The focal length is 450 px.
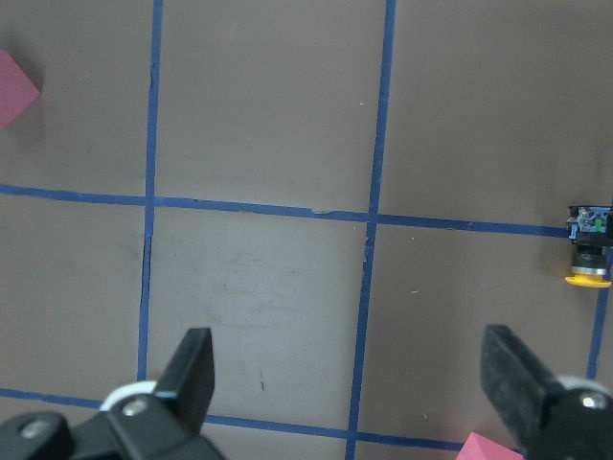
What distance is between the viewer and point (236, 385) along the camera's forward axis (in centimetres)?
48.8

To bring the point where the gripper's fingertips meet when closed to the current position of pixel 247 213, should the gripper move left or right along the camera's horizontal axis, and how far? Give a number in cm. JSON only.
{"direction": "left", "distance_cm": 8.1}

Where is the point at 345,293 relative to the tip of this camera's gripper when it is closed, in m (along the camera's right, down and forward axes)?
(0.021, 0.030, 0.310)

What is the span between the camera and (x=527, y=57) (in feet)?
1.42

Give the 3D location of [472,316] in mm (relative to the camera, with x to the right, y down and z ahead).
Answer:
(163, 91, 462)

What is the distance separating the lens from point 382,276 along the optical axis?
18.28 inches

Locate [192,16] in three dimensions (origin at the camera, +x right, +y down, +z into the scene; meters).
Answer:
(-0.124, -0.215, 0.454)

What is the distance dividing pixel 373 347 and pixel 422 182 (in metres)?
0.18

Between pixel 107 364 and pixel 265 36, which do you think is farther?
pixel 107 364

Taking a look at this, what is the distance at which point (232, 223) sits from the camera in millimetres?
471

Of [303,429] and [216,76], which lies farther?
[303,429]

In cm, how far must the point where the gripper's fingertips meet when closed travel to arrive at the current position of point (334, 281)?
31.0

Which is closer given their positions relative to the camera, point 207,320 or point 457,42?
point 457,42

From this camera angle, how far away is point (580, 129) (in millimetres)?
436

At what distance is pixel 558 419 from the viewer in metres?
0.09

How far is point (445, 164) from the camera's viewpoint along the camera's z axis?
0.45 meters

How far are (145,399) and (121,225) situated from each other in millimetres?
416

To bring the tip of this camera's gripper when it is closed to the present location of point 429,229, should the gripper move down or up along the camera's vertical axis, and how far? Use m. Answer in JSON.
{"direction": "up", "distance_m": 0.038}

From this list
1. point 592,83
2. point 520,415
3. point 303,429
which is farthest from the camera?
point 303,429

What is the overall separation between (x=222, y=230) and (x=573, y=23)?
400 mm

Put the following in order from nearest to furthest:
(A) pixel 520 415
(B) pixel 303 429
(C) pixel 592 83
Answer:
(A) pixel 520 415 → (C) pixel 592 83 → (B) pixel 303 429

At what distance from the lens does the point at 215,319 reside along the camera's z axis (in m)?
0.48

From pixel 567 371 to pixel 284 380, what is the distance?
0.965ft

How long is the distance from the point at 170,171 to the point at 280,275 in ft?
0.52

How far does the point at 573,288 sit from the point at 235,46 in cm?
42.1

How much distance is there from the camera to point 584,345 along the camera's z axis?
1.499 feet

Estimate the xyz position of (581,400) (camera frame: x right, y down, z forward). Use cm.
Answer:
(5.9, 3.8, 9.9)
